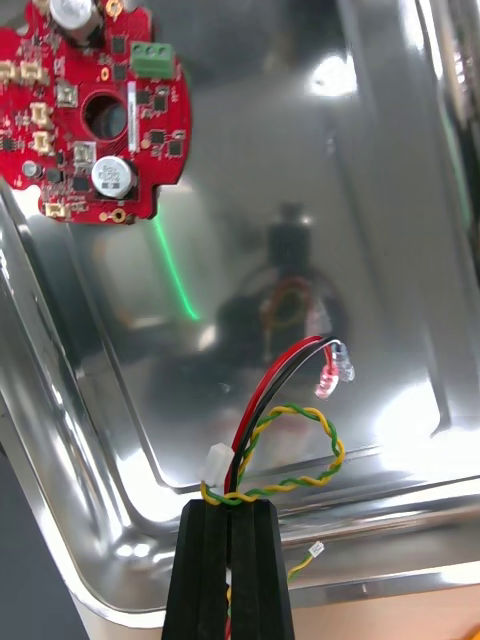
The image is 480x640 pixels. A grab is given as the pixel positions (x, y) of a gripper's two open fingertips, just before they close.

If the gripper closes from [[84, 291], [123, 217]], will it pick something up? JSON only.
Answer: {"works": false, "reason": "misses"}

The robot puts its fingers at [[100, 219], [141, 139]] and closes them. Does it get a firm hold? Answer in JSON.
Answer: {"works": true}

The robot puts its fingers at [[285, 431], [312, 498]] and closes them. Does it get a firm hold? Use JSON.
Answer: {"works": true}

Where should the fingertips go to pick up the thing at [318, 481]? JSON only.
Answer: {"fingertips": [[282, 502], [301, 438]]}

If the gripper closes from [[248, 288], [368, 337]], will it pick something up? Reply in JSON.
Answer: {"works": false, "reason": "slips"}

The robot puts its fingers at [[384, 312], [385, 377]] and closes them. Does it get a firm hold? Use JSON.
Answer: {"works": false, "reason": "misses"}

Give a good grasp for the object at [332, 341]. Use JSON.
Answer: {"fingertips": [[302, 388], [304, 312]]}

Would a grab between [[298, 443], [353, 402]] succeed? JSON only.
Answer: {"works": true}

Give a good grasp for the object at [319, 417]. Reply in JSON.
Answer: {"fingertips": [[299, 437], [346, 402]]}

